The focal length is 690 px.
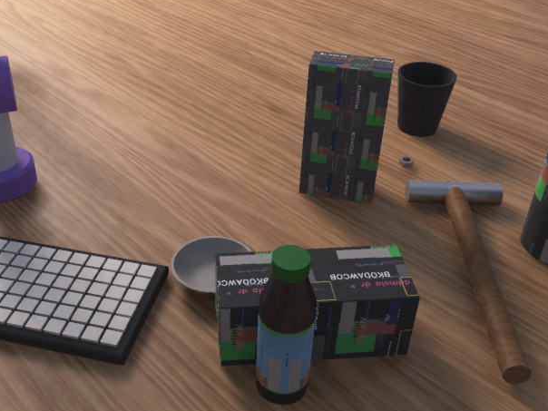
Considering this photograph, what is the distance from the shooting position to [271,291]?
53.6 centimetres

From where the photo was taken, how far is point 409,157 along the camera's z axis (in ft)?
3.012

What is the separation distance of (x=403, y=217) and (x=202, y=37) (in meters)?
0.596

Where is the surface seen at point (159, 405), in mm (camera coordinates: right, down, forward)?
(-99, 173, 589)

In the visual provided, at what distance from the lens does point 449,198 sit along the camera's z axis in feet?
2.707

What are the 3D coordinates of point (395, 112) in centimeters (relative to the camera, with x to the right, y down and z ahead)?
(18.0, -14.0, 103.7)

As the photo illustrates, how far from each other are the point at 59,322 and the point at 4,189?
0.788 feet

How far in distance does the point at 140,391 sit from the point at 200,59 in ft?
2.298

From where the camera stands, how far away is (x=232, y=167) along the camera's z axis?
89.7 centimetres

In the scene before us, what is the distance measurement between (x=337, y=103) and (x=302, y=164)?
9.3 cm

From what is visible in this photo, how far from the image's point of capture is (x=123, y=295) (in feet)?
2.217

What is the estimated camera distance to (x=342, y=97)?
0.768 m

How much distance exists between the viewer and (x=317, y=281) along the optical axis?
0.616m

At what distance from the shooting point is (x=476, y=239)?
756mm

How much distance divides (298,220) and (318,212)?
0.095 ft

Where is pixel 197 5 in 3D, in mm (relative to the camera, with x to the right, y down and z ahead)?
(-154, -402, 1370)

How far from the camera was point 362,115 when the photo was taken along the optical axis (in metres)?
0.776
